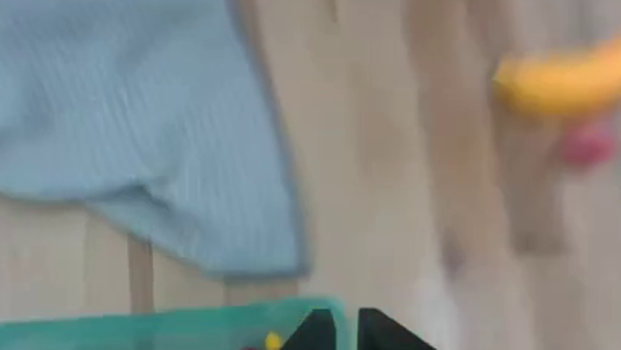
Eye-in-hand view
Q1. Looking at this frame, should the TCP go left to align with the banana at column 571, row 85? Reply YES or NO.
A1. NO

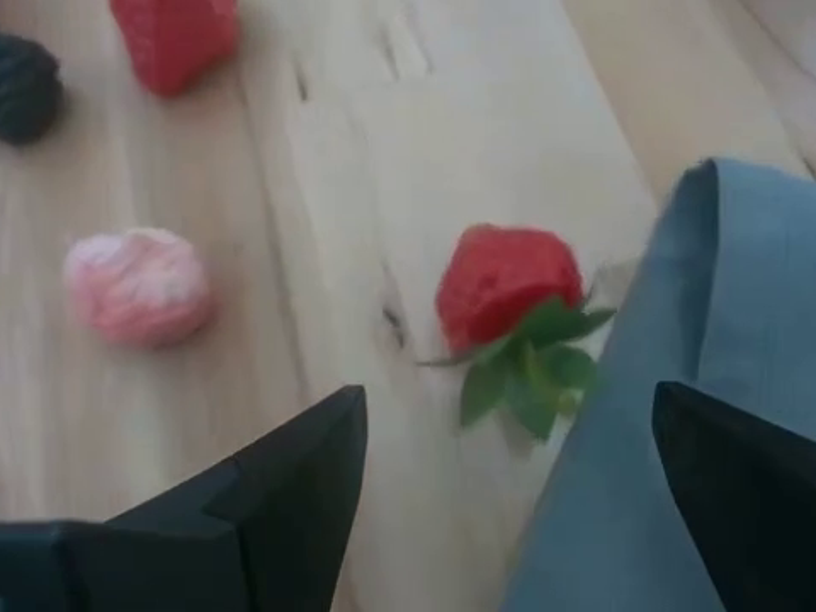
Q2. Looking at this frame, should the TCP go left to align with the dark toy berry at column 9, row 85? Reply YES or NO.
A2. YES

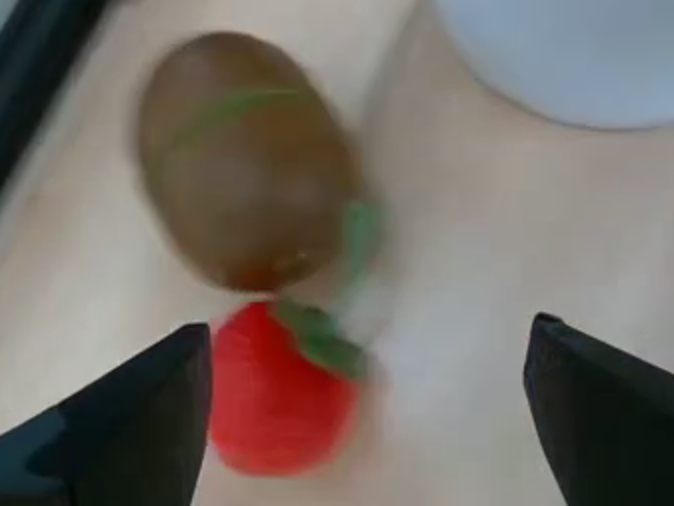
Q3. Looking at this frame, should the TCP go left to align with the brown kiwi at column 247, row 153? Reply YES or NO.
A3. YES

